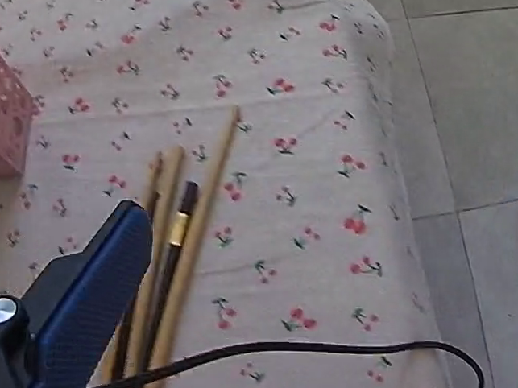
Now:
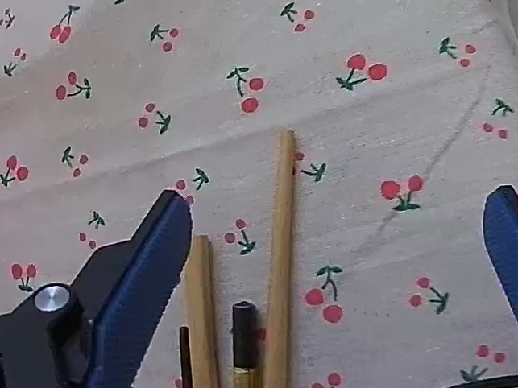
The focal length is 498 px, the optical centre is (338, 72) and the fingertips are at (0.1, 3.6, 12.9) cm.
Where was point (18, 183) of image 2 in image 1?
[79, 113]
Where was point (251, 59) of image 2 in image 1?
[227, 72]
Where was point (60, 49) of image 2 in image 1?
[124, 47]
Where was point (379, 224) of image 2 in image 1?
[269, 157]
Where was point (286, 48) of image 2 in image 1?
[246, 70]
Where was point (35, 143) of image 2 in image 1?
[97, 93]
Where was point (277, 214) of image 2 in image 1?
[221, 145]
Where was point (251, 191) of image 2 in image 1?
[211, 133]
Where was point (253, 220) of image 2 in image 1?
[208, 146]
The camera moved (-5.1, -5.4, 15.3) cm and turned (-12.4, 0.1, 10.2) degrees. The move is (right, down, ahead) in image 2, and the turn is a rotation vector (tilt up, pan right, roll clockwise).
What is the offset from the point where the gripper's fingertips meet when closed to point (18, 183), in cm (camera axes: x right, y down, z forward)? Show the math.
Same point in image 1: (79, 113)
Lens distortion: large, but it mostly cancels out here
With the camera's turn undone = (79, 113) rotated by (12.4, -0.1, -10.2) degrees = (81, 51)
Disparity in y = 51 - 183 = -132 px
Pixels from centre = 51 - 72 = -21 px
Depth = (focal length * move down - pixels from centre * move ahead) / disparity = (498 * (-5.4) - (-21) * 15.3) / (-132) = (-2689.2 - (-321.3)) / (-132) = -2367.9 / (-132) = 17.9 cm
Right of the camera: about -13.8 cm
Down from the camera: about 4.9 cm
From the fingertips = (right, down, depth) - fingertips = (-13.8, 4.9, 17.9) - (0.1, 3.6, 12.9) = (-13.9, 1.3, 5.0) cm
Would the fingertips close on that exact spot? no
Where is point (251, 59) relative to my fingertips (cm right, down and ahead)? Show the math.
Same point in image 1: (227, 72)
Lens distortion: small
With the camera's turn undone = (227, 72) rotated by (12.4, -0.1, -10.2) degrees = (216, -16)
Disparity in y = -16 - 59 = -75 px
Pixels from centre = -16 - 72 = -88 px
Depth = (focal length * move down - pixels from centre * move ahead) / disparity = (498 * (-5.4) - (-88) * 15.3) / (-75) = (-2689.2 - (-1346.4)) / (-75) = -1342.8 / (-75) = 17.9 cm
Right of the camera = (x - centre x) * depth / focal length = (251 - 338) * 17.9 / 498 = -3.1 cm
Down from the camera = (y - centre y) * depth / focal length = (59 - 72) * 17.9 / 498 = -0.5 cm
From the fingertips = (right, down, depth) - fingertips = (-3.1, -0.5, 17.9) - (0.1, 3.6, 12.9) = (-3.2, -4.1, 5.0) cm
Would the fingertips close on that exact spot? no
